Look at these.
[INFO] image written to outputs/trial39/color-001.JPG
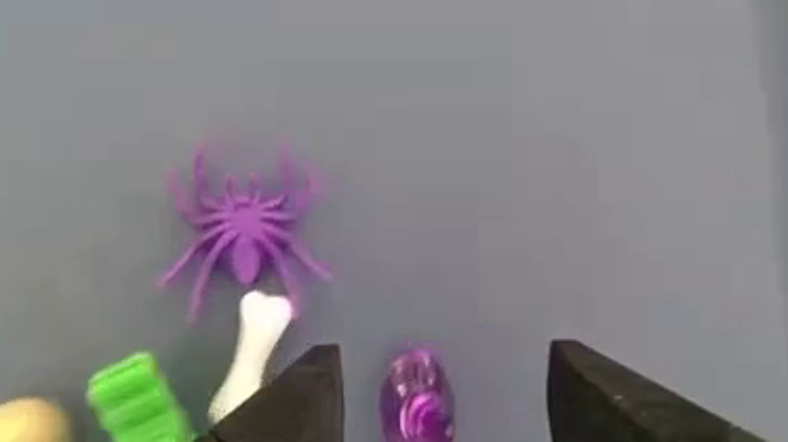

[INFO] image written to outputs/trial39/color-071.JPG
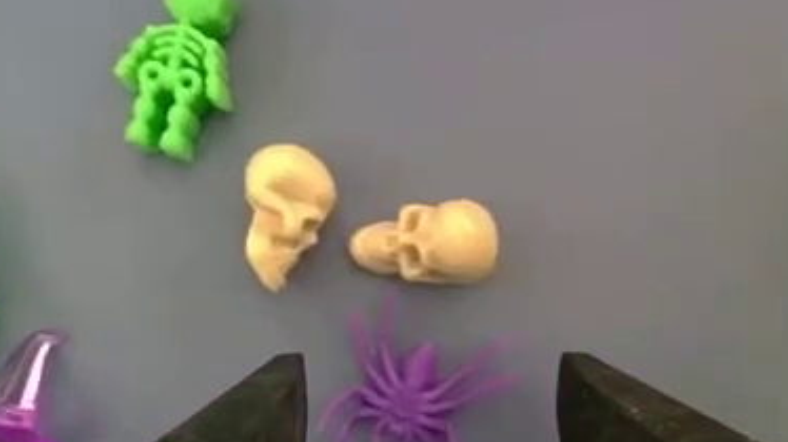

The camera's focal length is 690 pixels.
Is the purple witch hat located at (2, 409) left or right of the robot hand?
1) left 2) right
1)
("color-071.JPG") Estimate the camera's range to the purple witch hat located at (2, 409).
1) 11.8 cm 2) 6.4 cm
1)
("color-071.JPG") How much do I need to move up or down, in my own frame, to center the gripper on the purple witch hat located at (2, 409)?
0.9 cm down
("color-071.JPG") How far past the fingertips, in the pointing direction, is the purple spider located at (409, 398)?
0.7 cm
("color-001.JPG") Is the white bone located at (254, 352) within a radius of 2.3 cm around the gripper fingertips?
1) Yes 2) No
2)
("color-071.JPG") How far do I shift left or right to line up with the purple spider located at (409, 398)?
0.4 cm to the left
